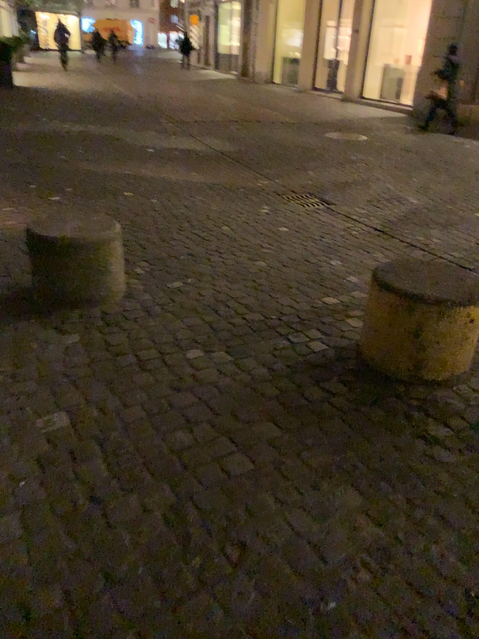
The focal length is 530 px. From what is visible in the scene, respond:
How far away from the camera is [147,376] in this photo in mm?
2289

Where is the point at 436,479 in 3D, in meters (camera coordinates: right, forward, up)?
(0.67, 1.77, -0.56)

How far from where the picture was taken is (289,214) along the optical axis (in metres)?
4.80

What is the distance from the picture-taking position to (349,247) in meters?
4.09

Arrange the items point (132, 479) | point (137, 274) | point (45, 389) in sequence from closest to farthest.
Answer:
1. point (132, 479)
2. point (45, 389)
3. point (137, 274)

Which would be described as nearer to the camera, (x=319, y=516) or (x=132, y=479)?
(x=319, y=516)

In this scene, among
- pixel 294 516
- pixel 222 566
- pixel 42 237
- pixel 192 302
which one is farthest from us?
pixel 192 302

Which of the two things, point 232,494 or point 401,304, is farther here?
point 401,304

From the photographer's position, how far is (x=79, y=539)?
4.94 feet

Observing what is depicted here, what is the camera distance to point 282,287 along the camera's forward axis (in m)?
3.31

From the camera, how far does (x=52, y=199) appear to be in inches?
192

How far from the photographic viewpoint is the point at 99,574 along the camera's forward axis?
1.41m

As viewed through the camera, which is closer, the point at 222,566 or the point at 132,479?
the point at 222,566

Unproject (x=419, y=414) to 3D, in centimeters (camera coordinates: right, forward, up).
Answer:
(72, 211, -41)

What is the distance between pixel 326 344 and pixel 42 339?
1400mm

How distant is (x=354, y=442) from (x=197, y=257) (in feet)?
6.91

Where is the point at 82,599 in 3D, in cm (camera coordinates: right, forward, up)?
(-40, 134, -73)

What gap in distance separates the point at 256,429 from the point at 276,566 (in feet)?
1.97

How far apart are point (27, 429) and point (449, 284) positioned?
5.89ft

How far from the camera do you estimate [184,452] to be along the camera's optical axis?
1854 mm

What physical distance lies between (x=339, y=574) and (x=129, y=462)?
77 cm

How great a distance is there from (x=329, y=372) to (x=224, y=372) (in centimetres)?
47

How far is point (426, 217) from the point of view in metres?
4.87
